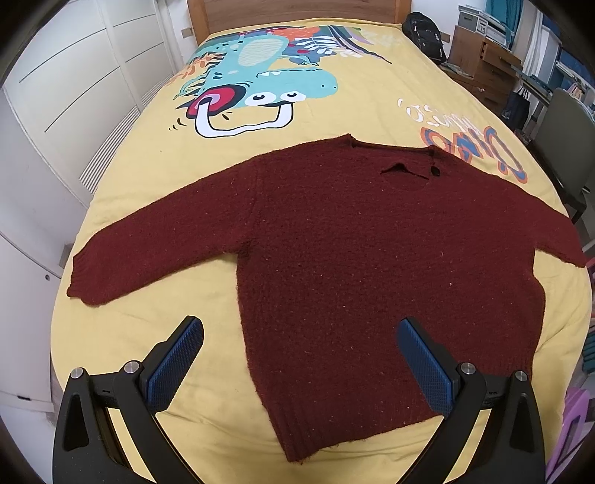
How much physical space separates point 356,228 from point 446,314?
0.17 metres

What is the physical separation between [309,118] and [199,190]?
322 mm

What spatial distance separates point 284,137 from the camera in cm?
45.6

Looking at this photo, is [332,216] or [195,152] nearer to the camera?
[332,216]

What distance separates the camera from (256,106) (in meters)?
0.53

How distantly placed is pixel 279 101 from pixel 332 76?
272 millimetres

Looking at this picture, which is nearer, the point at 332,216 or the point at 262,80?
the point at 332,216

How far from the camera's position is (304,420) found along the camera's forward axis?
0.20 meters

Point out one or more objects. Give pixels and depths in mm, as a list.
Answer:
- yellow bedspread (372,115): 485 mm
- dark red knitted sweater (353,253): 286 mm

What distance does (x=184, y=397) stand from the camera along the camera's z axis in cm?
22.6

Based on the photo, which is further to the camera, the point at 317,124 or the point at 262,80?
the point at 262,80

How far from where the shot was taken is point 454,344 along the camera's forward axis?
0.22 m

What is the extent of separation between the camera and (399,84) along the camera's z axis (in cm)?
59.8

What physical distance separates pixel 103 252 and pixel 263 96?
0.58 meters

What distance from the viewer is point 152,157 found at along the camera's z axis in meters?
0.49

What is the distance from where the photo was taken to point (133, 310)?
0.910 ft

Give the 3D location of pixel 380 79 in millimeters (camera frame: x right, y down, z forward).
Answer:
(288, -617, 609)

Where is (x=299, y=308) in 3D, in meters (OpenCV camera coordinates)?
(0.000, 0.065, 0.261)
